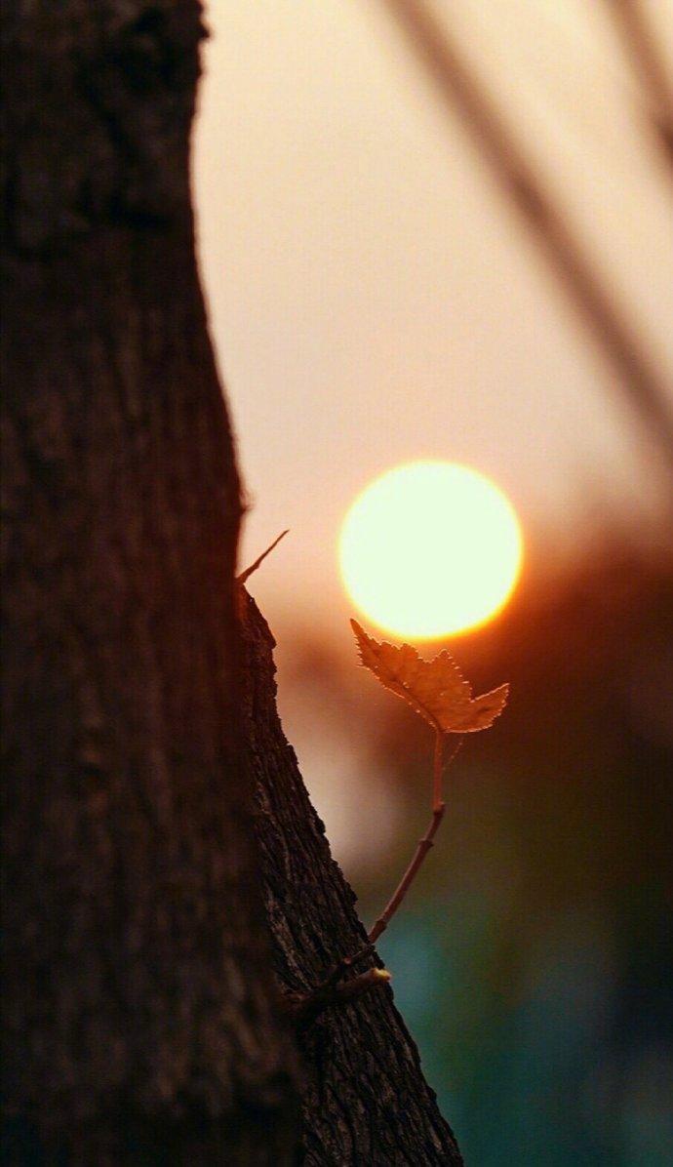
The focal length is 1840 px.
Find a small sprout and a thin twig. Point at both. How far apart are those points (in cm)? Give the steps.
Small sprout: at (440, 713), depth ≈ 53.2 cm
Thin twig: at (420, 846), depth ≈ 52.0 cm
Offset across the image ≈ 3.7 cm
Depth offset = 53.2 - 52.0 = 1.2 cm
Distance = sqrt(offset across the image^2 + depth offset^2) = sqrt(3.7^2 + 1.2^2) = 3.9 cm
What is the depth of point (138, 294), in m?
0.419
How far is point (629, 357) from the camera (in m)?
0.412
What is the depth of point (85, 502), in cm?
41.2
